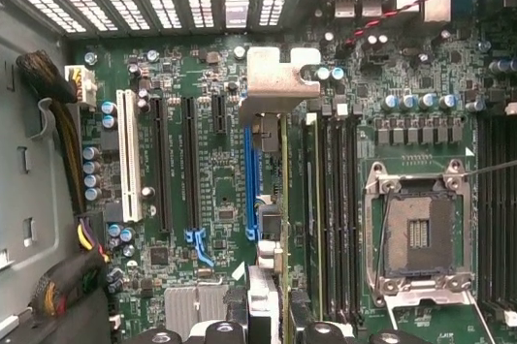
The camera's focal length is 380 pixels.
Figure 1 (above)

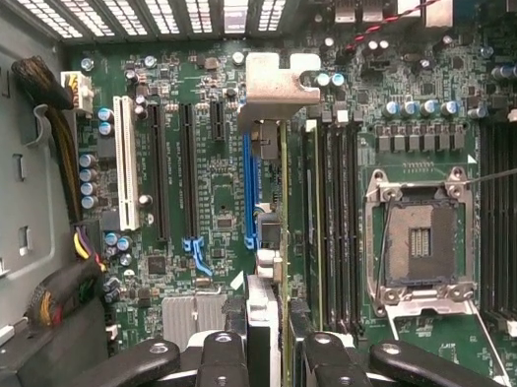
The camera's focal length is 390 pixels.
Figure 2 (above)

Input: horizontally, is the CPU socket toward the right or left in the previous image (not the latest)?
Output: right
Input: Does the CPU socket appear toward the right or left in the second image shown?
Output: right
